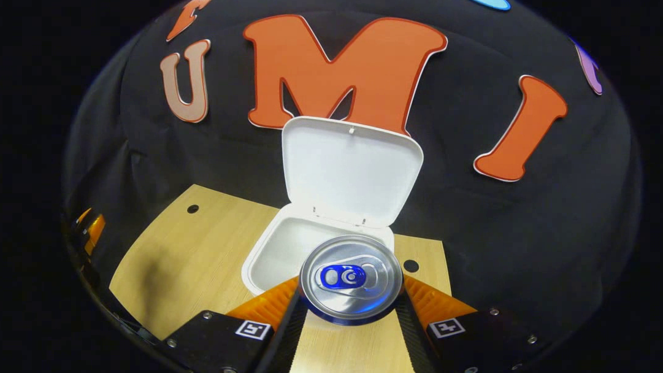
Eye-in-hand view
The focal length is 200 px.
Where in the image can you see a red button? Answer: I'd need a view that shows the red button, and this one doesn't.
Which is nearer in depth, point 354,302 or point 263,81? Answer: point 354,302
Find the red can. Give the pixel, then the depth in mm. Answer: This photo doesn't show any red can.
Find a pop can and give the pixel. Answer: 351,279
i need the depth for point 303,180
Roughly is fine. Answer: 298 mm
